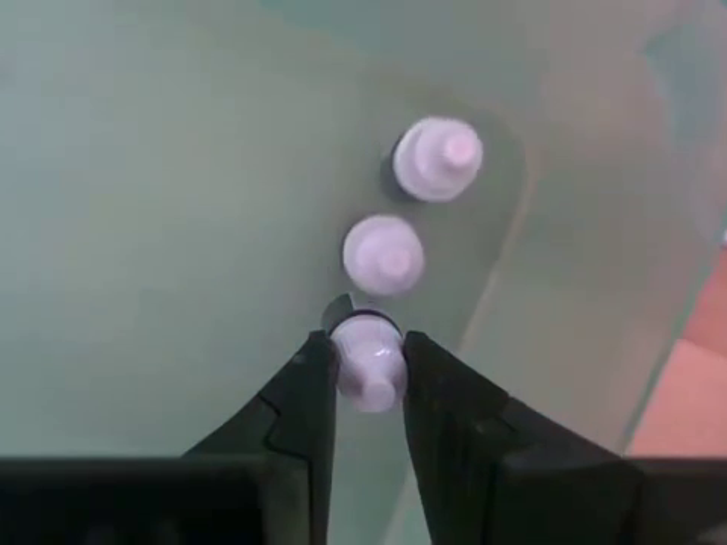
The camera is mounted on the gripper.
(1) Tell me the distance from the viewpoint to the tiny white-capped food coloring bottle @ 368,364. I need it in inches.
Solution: Estimated at 3.6 in.
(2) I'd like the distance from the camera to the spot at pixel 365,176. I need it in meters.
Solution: That's 0.138 m.
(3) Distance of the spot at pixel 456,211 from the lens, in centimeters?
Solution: That's 14.2 cm.
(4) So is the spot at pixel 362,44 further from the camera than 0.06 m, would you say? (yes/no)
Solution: Yes
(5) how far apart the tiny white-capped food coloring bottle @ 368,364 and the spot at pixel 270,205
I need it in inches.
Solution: They're about 2.6 in apart.
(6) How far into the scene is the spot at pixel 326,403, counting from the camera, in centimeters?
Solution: Roughly 7.0 cm from the viewpoint.
